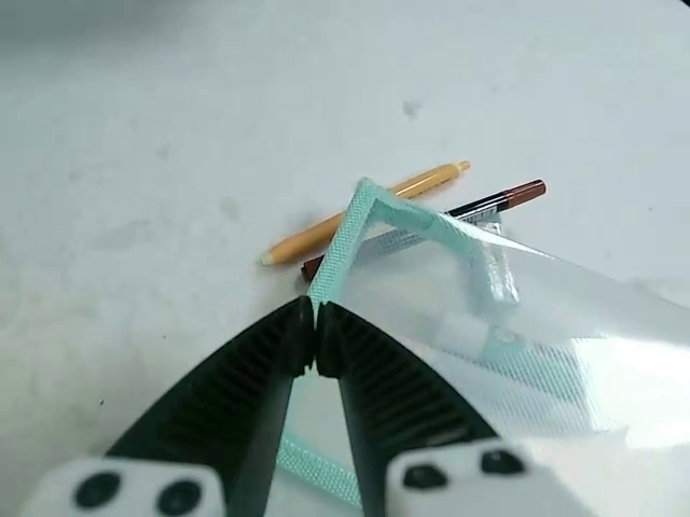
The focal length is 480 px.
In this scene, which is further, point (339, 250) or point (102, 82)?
point (102, 82)

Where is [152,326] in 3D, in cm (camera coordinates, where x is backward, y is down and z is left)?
(-24.0, 3.4, 10.0)

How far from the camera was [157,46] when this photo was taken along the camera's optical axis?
0.311m

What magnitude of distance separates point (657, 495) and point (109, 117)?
0.348 metres

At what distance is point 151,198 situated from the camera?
27.1 cm

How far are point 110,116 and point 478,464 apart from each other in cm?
29.0

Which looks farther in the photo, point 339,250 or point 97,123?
point 97,123

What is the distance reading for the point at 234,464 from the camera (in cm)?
8.2

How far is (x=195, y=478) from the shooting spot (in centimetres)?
7.5

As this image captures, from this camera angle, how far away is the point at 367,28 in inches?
13.39

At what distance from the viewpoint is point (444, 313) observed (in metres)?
0.259

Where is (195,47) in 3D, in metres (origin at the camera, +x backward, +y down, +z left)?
(-0.315, -0.136, 0.104)

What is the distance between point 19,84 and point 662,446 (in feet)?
1.320

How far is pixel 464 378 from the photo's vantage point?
23.9 cm

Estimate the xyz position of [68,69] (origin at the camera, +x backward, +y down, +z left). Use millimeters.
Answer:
(-296, -115, 175)

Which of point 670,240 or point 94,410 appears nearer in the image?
point 94,410

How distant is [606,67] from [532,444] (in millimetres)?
286

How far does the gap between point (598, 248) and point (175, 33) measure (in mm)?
302

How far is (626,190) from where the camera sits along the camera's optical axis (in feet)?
1.066

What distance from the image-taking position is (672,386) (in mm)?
253
